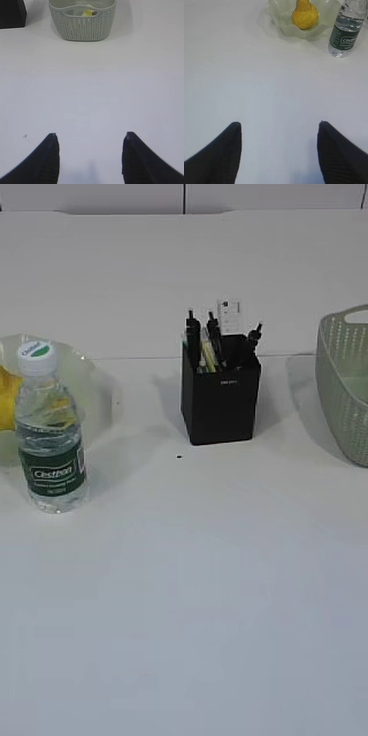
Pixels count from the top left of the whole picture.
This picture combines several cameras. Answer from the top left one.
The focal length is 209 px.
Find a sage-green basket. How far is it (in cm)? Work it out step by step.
Location: (82, 23)
Edge pixels: (53, 20), (113, 20)
Size in pixels = 113 - 53 = 60 px
True size ≈ 13.7 cm
Distance = focal length * true size / size in pixels = 209 * 13.7 / 60 = 47.7 cm
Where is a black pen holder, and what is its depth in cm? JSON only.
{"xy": [6, 13], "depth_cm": 52.0}
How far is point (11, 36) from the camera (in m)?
0.54
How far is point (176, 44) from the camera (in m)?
0.50
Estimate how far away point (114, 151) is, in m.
0.35
